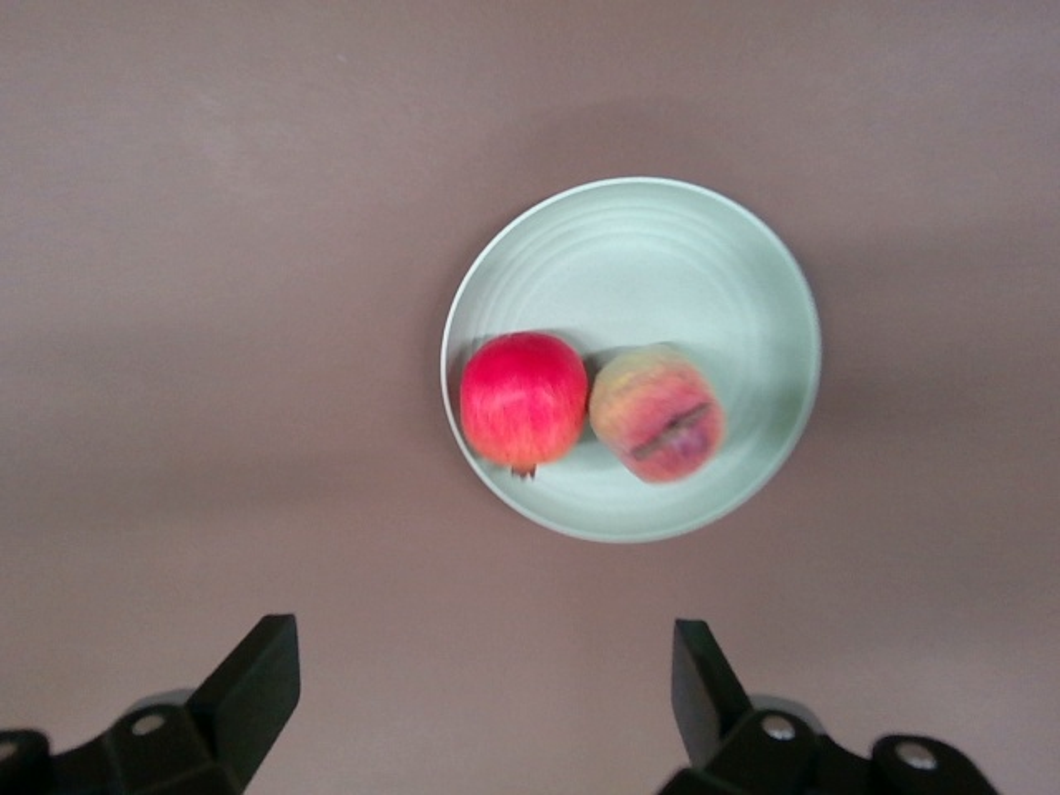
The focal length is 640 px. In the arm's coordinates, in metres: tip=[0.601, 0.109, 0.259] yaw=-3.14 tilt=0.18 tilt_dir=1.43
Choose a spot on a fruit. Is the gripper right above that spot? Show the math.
Fruit: at (524, 385)
Spot straight below the gripper: (519, 406)
Error right in the image ≈ 0.003 m
Error up in the image ≈ 0.011 m
Image right, in the arm's axes = (cos(yaw), sin(yaw)) = (cos(-3.14), sin(-3.14)) = (-1.000, -0.002)
Image up, in the arm's axes = (-sin(yaw), cos(yaw)) = (0.002, -1.000)
Move = error right * image right + error up * image up = 0.003 * (-1.000, -0.002) + 0.011 * (0.002, -1.000) = (-0.003, -0.011) m
New position = tip + move = (0.601, 0.109) + (-0.003, -0.011) = (0.598, 0.098) m
Length of the move = sqrt((-0.003)^2 + (-0.011)^2) = 0.011 m
Lined up (within 0.02 m)? 0.011 < 0.02, so yes
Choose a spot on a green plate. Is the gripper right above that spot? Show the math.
Green plate: at (613, 265)
Spot straight below the gripper: (519, 406)
Error right in the image ≈ 0.056 m
Error up in the image ≈ 0.069 m
Image right, in the arm's axes = (cos(yaw), sin(yaw)) = (cos(-3.14), sin(-3.14)) = (-1.000, -0.002)
Image up, in the arm's axes = (-sin(yaw), cos(yaw)) = (0.002, -1.000)
Move = error right * image right + error up * image up = 0.056 * (-1.000, -0.002) + 0.069 * (0.002, -1.000) = (-0.056, -0.069) m
New position = tip + move = (0.601, 0.109) + (-0.056, -0.069) = (0.545, 0.040) m
Length of the move = sqrt((-0.056)^2 + (-0.069)^2) = 0.089 m
Lined up (within 0.02 m)? 0.089 >= 0.02, so no
